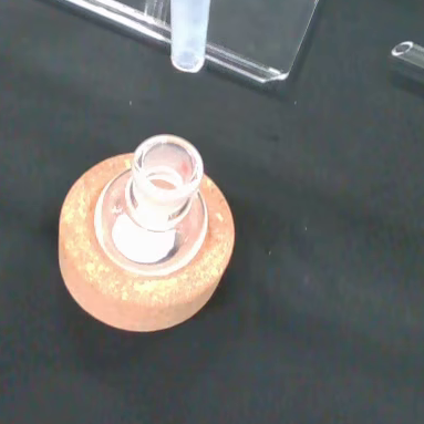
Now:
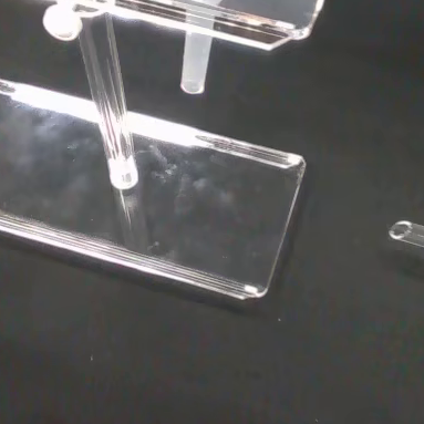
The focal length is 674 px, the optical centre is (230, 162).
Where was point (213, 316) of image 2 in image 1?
[238, 87]
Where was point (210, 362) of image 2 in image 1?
[235, 120]
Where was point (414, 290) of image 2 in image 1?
[407, 98]
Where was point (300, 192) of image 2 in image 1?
[316, 11]
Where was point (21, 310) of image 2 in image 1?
[65, 51]
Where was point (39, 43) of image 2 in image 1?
out of view
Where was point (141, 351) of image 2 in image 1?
[174, 101]
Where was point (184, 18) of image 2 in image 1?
out of view
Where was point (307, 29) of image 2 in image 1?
out of view
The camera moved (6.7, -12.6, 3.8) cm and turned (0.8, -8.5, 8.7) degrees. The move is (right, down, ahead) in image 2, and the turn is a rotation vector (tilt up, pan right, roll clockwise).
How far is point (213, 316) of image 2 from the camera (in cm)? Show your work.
Same point in image 1: (238, 87)
Lens distortion: small
Without the rotation = (238, 87) rotated by (-0.8, 8.5, -8.7) degrees = (328, 88)
Disparity in y = 88 - 316 = -228 px
Pixels from centre = 88 - 162 = -74 px
Depth = (focal length * move down - pixels from centre * move ahead) / disparity = (674 * (-12.6) - (-74) * 3.8) / (-228) = (-8492.4 - (-281.2)) / (-228) = -8211.2 / (-228) = 36.0 cm
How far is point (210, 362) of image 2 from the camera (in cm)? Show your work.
Same point in image 1: (235, 120)
Lens distortion: small
Without the rotation = (235, 120) rotated by (-0.8, 8.5, -8.7) degrees = (330, 121)
Disparity in y = 121 - 362 = -241 px
Pixels from centre = 121 - 162 = -41 px
Depth = (focal length * move down - pixels from centre * move ahead) / disparity = (674 * (-12.6) - (-41) * 3.8) / (-241) = (-8492.4 - (-155.8)) / (-241) = -8336.6 / (-241) = 34.6 cm
